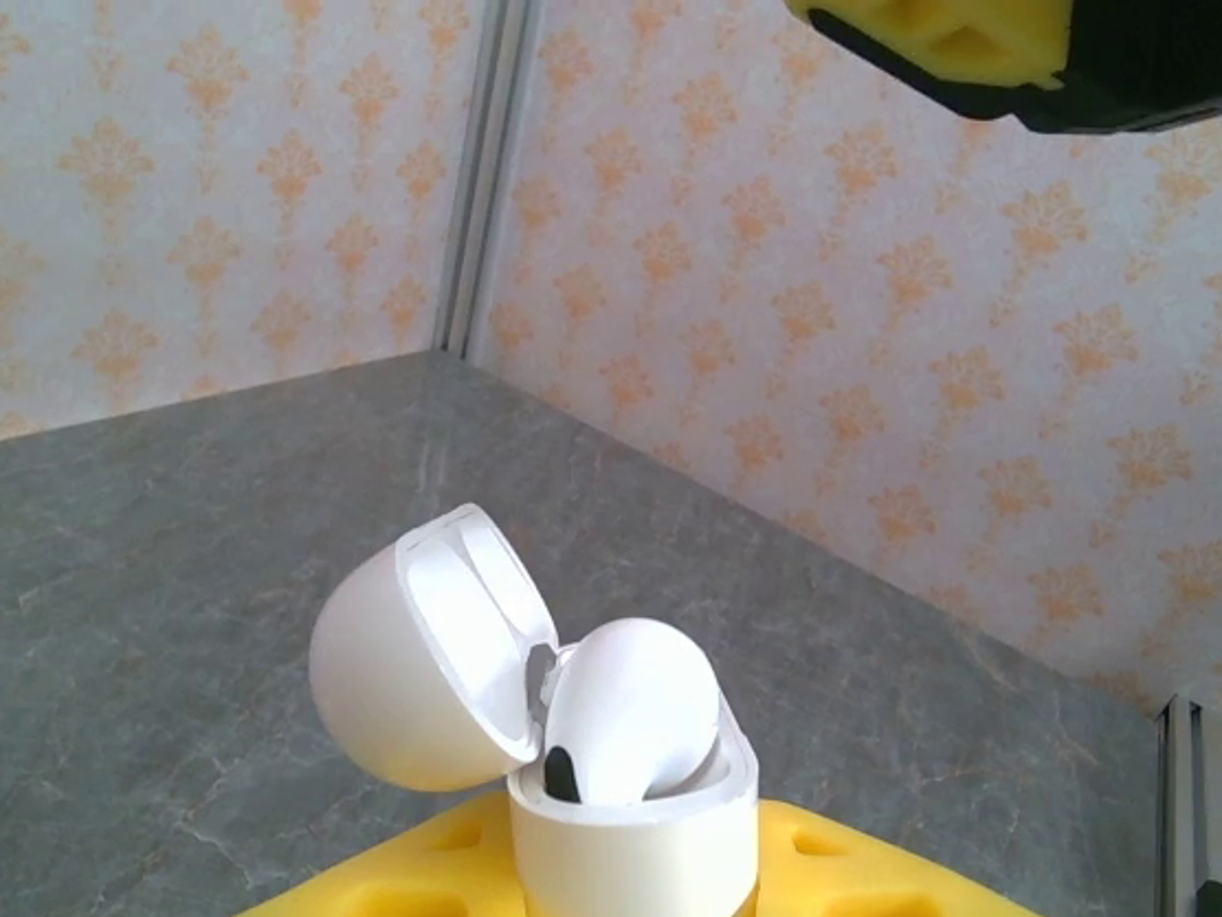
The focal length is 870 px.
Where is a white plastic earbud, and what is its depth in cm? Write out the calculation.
Location: (634, 691)
Endpoints: (548, 711), (717, 711)
Apparent size = 717 − 548 = 169 px
Physical size ≈ 1.4 cm
Distance = focal length × physical size / apparent size = 870 × 1.4 / 169 = 7.2 cm
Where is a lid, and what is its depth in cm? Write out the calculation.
Location: (425, 638)
Endpoints: (380, 555), (491, 777)
Apparent size = √((491 − 380)² + (777 − 555)²) = 248 px
Physical size ≈ 1.9 cm
Distance = focal length × physical size / apparent size = 870 × 1.9 / 248 = 6.7 cm
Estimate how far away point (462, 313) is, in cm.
87.2
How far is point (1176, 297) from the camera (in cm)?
58.6
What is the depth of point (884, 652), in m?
0.60
